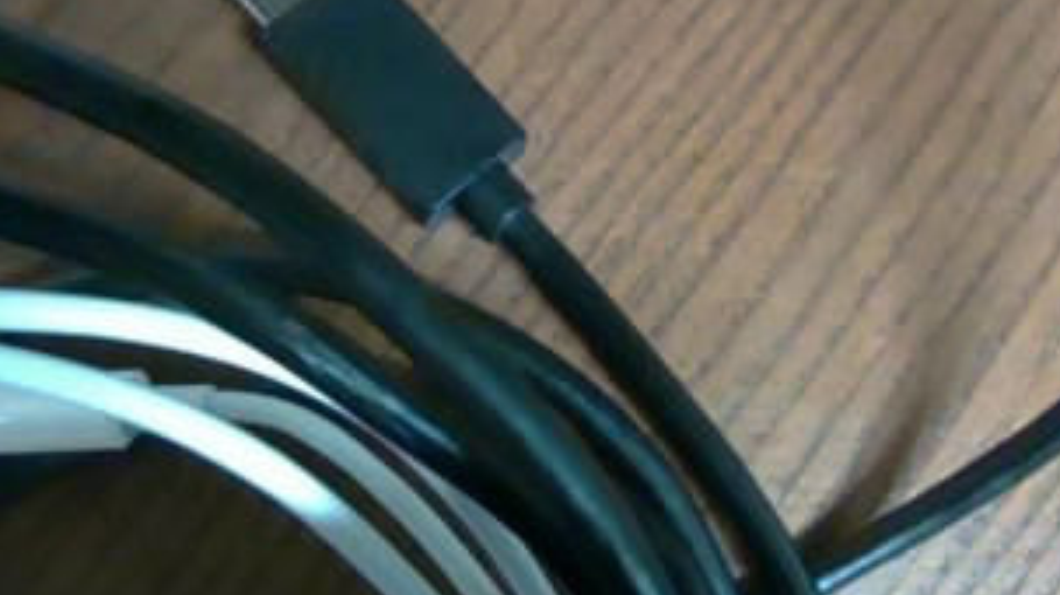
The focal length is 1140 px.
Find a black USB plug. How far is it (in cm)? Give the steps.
Position in the image: (358, 50)
Endpoints: (318, 115), (421, 20)
Apparent span = sqrt((421 - 318)**2 + (115 - 20)**2) = 140 px
Real span ~ 1.6 cm
Distance from the camera = focal length * real span / apparent span = 1140 * 1.6 / 140 = 13.0 cm
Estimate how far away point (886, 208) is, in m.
0.135
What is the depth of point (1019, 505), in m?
0.133
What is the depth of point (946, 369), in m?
0.134
